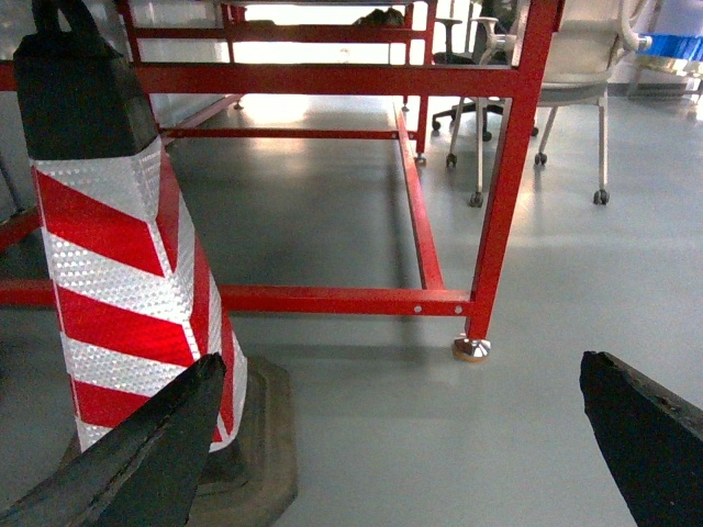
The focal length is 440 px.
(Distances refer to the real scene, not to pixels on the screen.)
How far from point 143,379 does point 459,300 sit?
1.898ft

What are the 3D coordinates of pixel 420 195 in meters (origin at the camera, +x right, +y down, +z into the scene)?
(0.184, -0.232, 1.337)

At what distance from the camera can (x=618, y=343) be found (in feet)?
3.22

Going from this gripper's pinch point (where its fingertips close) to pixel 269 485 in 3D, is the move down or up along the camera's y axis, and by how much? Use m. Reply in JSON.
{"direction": "down", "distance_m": 0.301}

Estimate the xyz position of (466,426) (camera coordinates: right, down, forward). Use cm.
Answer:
(19.2, 27.8, 78.9)

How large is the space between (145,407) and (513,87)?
69.7cm

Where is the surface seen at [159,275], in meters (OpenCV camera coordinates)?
(-0.232, 0.003, 0.509)

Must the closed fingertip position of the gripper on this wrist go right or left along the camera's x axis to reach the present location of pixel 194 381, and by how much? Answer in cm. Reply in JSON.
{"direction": "left", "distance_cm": 4.1}

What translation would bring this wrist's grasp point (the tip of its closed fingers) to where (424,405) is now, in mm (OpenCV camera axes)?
(114, 230, 729)

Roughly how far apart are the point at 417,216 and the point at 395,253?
0.546 feet

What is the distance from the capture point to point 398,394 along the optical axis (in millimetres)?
851

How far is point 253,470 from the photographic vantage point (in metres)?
0.68

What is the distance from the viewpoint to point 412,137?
2.16 m

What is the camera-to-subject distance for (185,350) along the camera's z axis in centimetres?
55.3

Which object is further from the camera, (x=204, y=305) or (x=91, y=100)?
(x=204, y=305)

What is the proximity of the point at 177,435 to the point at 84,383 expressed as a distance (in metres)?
0.57

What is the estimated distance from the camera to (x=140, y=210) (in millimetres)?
477

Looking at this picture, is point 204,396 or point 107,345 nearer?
point 204,396

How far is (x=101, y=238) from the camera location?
48.0cm

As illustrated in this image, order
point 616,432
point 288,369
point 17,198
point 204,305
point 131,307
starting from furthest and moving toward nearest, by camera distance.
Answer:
point 17,198 > point 288,369 > point 204,305 > point 131,307 > point 616,432

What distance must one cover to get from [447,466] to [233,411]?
1.174 feet

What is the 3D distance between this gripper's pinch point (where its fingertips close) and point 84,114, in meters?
0.47

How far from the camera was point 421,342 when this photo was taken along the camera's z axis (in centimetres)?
98.3

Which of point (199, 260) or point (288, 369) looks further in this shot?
point (288, 369)

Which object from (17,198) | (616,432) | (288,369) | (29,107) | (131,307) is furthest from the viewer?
(17,198)

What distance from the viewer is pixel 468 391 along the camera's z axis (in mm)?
861

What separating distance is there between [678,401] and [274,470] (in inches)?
27.36
